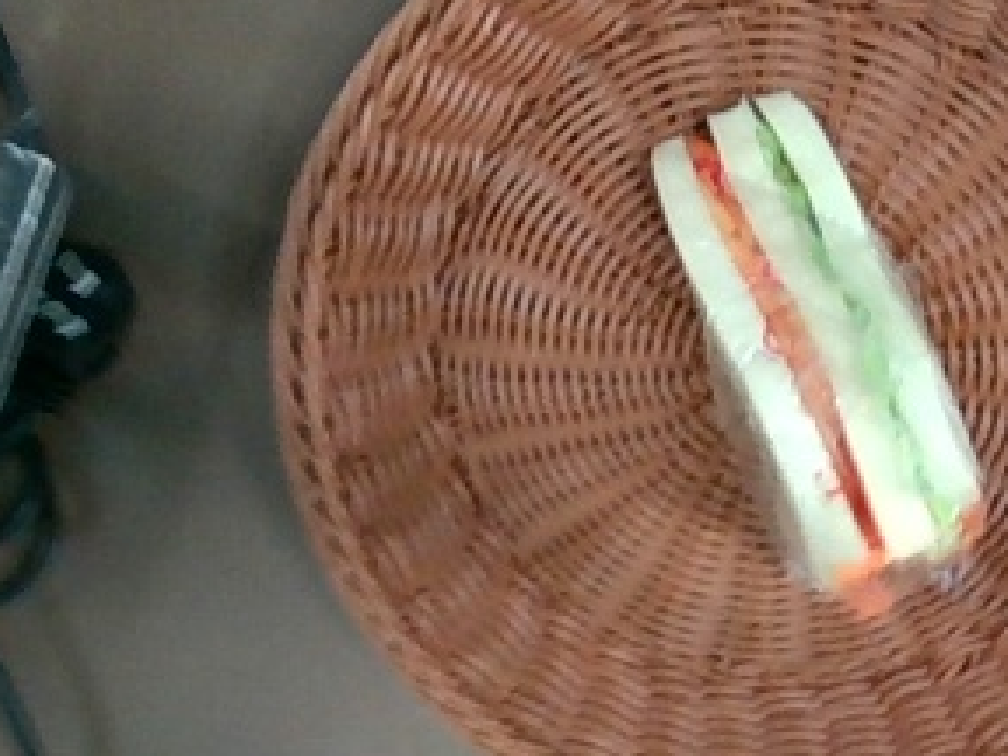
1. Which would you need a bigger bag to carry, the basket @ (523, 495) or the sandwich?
the basket
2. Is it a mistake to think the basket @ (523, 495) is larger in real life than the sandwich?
no
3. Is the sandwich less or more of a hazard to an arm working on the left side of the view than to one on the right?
less
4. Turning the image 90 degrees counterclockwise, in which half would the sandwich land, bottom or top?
top
